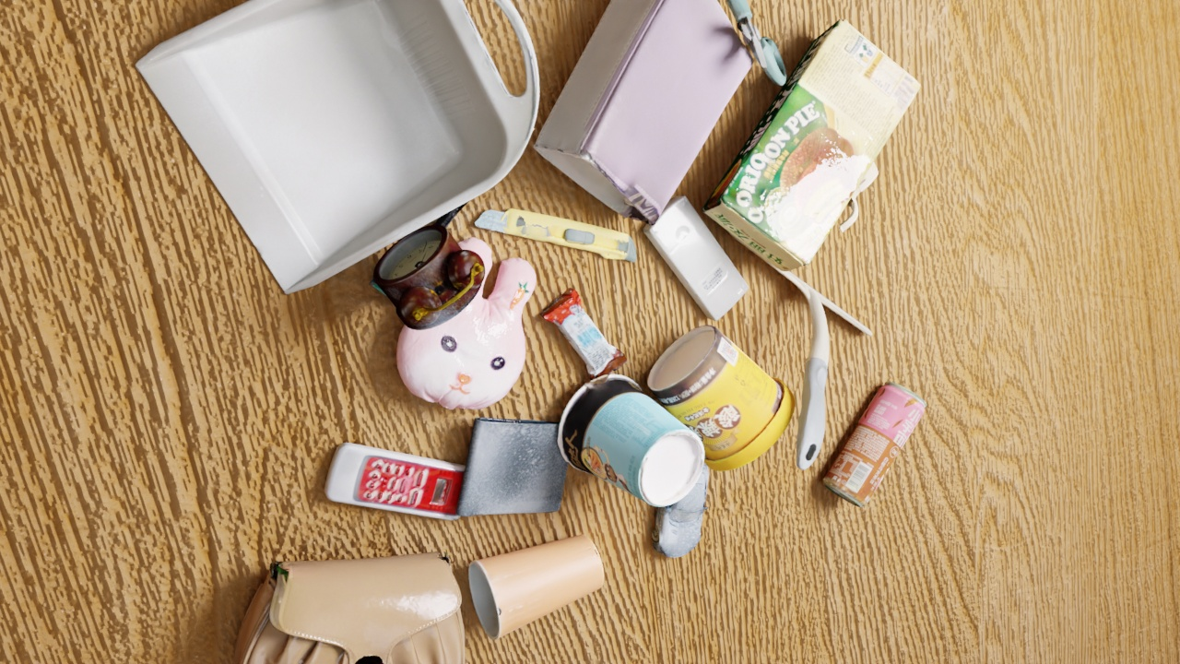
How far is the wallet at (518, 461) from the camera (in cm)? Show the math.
Edges: (465, 467), (567, 467)
Actual span: about 10.2 cm
Span in pixels = 567 - 465 = 102 px
Focal length: about 850 px
Depth = focal length * actual span / span in pixels = 850 * 10.2 / 102 = 85.0 cm
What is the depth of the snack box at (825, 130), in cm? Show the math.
Edges: (880, 50), (744, 246)
Actual span: about 24.6 cm
Span in pixels = sqrt((880 - 744)^2 + (246 - 50)^2) = 239 px
Depth = focal length * actual span / span in pixels = 850 * 24.6 / 239 = 87.5 cm
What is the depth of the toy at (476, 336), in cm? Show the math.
Edges: (517, 257), (447, 409)
Actual span: about 15.6 cm
Span in pixels = sqrt((517 - 447)^2 + (409 - 257)^2) = 167 px
Depth = focal length * actual span / span in pixels = 850 * 15.6 / 167 = 79.4 cm
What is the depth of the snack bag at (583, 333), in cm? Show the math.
Edges: (555, 299), (613, 371)
Actual span: about 9.3 cm
Span in pixels = sqrt((613 - 555)^2 + (371 - 299)^2) = 92 px
Depth = focal length * actual span / span in pixels = 850 * 9.3 / 92 = 85.9 cm
